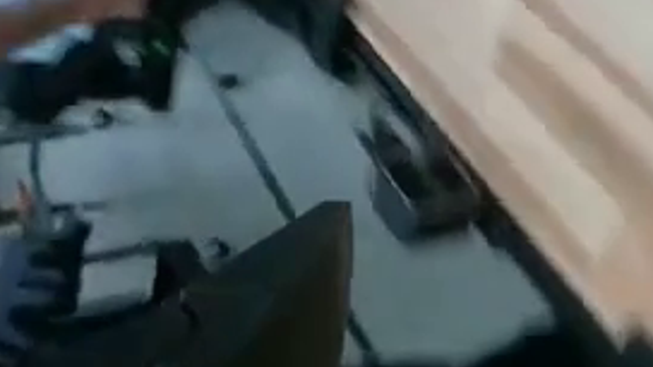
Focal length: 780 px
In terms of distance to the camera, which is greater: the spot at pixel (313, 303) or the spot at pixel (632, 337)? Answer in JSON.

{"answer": "spot at pixel (632, 337)"}

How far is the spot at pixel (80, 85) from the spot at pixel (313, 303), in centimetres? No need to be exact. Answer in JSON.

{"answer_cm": 78}

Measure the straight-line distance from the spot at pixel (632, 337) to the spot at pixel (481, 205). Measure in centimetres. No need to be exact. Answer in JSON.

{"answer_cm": 11}

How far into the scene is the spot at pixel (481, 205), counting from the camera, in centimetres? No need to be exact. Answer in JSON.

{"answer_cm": 42}

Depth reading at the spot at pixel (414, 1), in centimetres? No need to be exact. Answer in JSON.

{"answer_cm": 46}

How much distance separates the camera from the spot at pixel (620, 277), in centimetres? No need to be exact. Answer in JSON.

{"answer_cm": 35}

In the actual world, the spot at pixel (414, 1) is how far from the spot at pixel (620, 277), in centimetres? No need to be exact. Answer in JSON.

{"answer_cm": 21}

